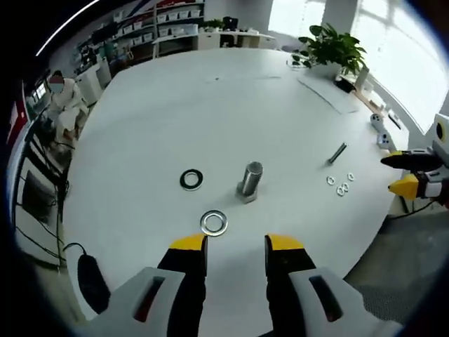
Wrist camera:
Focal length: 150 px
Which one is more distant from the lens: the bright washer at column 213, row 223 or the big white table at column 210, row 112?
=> the big white table
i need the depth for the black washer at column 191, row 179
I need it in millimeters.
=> 220 mm
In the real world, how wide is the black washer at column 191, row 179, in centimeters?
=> 3.7 cm
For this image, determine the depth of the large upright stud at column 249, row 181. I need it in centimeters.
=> 16.8 cm
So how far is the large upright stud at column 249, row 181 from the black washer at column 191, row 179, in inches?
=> 3.9 in
